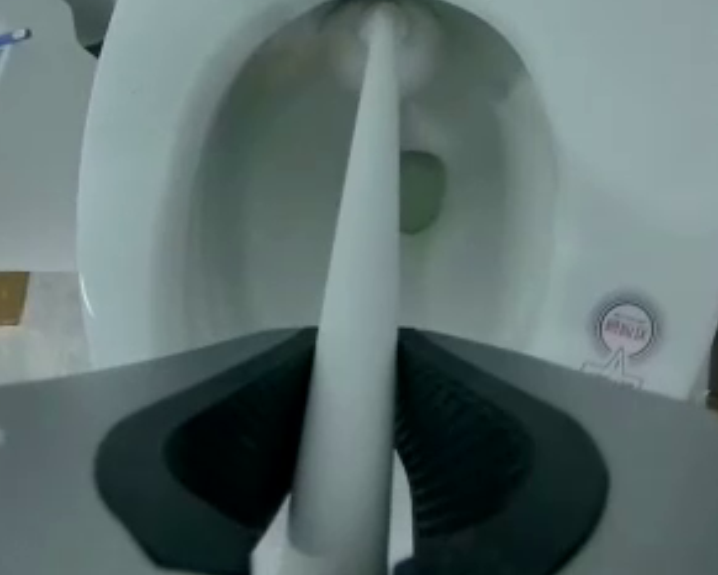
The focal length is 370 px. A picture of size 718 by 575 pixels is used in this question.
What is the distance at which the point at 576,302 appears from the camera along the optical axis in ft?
0.469

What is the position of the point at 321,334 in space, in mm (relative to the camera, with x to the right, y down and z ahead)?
(-10, 14, 111)

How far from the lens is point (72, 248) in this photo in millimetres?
645

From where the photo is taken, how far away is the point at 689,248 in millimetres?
119

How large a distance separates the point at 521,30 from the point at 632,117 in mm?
71

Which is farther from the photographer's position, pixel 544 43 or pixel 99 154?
pixel 99 154

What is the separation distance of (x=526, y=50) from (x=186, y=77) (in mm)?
200

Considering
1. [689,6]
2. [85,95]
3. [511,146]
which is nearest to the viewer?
[689,6]

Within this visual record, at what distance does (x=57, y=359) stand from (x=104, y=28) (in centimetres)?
81.5

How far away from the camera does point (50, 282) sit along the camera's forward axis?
832mm

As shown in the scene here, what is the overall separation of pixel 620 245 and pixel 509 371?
8.7cm

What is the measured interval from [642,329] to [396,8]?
0.710ft

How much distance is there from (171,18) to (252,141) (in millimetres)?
154

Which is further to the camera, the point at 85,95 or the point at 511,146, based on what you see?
the point at 85,95

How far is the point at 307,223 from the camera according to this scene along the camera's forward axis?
1.174ft

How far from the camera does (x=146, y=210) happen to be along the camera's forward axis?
198 mm

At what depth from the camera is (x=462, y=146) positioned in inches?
13.98

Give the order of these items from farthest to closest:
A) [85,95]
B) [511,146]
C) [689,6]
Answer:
[85,95] > [511,146] > [689,6]

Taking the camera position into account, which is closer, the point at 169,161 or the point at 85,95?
the point at 169,161

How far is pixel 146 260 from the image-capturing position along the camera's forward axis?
0.657 ft

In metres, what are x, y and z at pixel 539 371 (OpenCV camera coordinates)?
(0.042, 0.022, 0.087)

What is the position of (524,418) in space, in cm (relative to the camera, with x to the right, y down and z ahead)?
(3.0, 2.6, 7.0)

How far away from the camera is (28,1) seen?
0.362m
